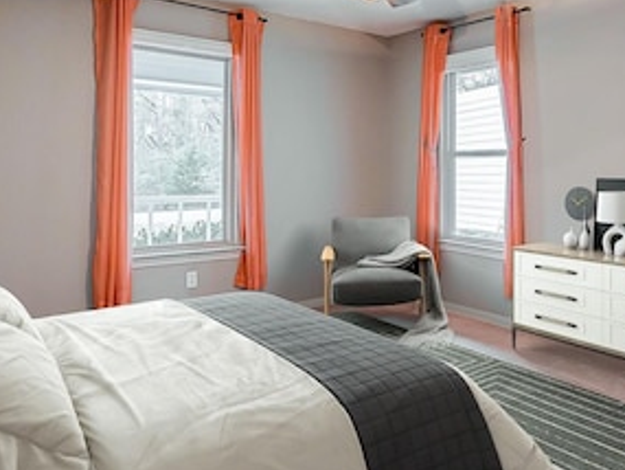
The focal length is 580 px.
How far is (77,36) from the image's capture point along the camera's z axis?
165 inches

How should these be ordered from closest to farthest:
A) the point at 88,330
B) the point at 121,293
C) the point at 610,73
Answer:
the point at 88,330 < the point at 610,73 < the point at 121,293

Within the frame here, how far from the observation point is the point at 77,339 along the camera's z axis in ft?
8.31

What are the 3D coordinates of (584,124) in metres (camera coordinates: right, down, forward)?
(1.89, -0.76, 3.71)

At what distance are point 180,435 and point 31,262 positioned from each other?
2.90 metres

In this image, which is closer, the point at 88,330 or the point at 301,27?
the point at 88,330

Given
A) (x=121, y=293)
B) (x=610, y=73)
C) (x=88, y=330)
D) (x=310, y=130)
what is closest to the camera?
(x=88, y=330)

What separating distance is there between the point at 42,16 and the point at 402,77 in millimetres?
2801

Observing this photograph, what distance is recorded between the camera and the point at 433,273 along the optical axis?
445 cm

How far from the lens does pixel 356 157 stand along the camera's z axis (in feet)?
17.7

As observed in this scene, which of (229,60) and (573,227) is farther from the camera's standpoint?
(229,60)

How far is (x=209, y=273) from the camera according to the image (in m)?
4.83

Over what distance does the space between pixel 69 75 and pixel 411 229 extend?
9.11 ft

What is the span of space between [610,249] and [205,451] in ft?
9.12

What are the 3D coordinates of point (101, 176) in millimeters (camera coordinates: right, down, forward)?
(-1323, -419, 4266)

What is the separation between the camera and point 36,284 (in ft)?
13.9

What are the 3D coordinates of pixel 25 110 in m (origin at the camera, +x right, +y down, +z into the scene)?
(-1.73, -0.81, 4.10)

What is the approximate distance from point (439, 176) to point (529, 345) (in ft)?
5.64

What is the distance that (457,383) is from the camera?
1949 mm

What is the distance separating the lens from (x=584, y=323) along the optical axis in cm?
335

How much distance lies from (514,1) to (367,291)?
2.43m

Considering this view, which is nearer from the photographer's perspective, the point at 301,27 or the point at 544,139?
the point at 544,139

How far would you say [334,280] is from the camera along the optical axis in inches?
173
